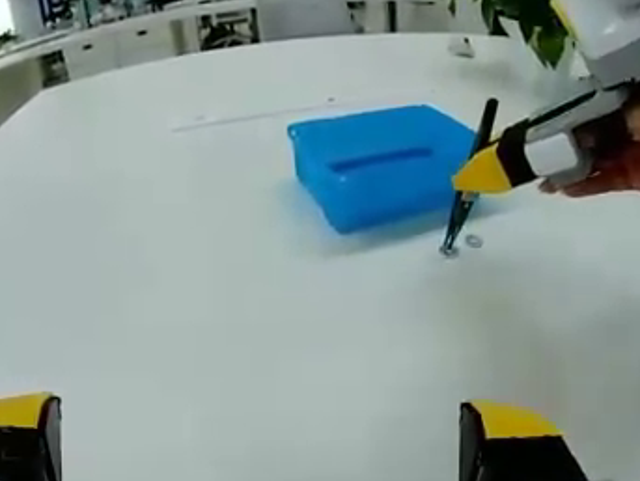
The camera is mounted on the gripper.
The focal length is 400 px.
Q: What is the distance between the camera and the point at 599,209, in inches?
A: 13.2 in
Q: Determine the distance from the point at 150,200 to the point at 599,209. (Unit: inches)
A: 18.3 in
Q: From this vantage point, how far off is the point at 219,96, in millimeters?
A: 612 mm
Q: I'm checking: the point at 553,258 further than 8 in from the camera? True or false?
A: true
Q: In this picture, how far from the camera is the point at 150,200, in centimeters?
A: 36.4 cm
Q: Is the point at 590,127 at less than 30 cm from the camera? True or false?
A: true
